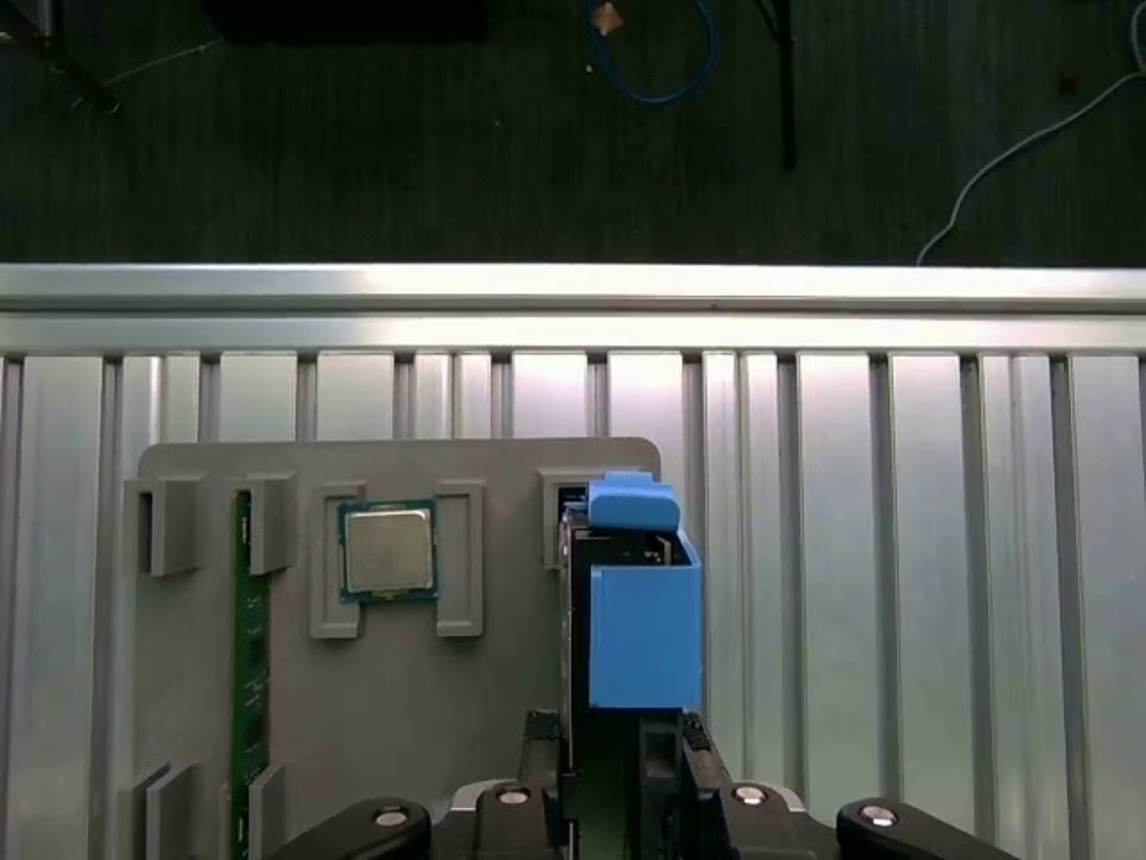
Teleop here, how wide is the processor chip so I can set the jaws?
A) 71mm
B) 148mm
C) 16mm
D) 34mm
D) 34mm
